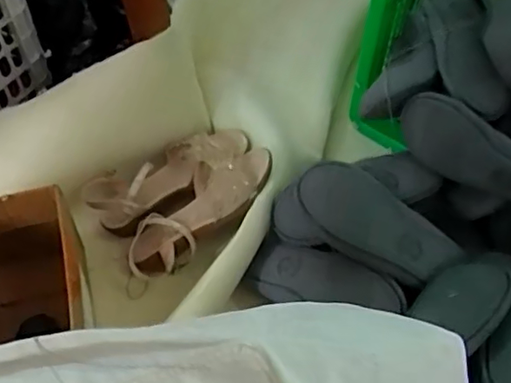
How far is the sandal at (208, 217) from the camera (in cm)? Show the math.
Opposite edges: (135, 267), (271, 157)
True size ≈ 25.0 cm
Apparent size = √((271 - 135)² + (267 - 157)²) = 175 px
Focal length ≈ 600 px
Depth = focal length × true size / apparent size = 600 × 25.0 / 175 = 85.7 cm
